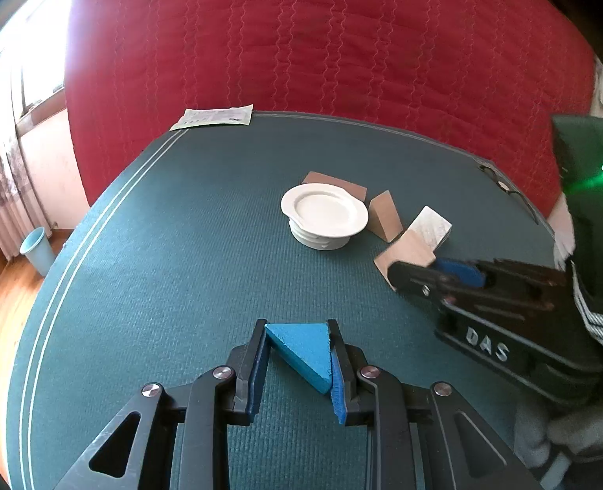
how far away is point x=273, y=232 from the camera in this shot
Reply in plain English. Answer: From the lens, point x=273, y=232 is about 19.0 cm away.
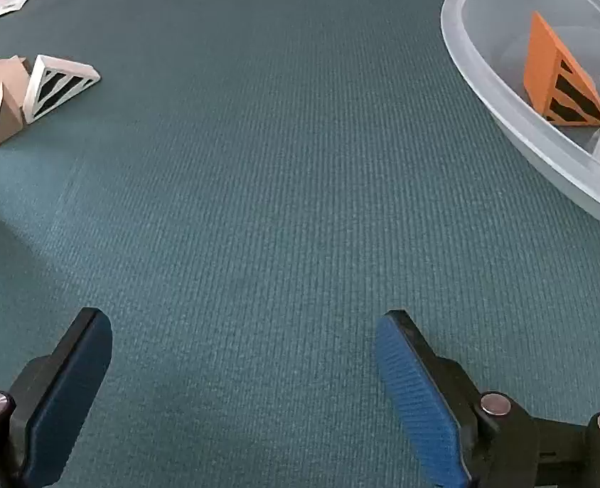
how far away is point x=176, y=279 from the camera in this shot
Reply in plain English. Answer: From the lens, point x=176, y=279 is about 15.5 cm away.
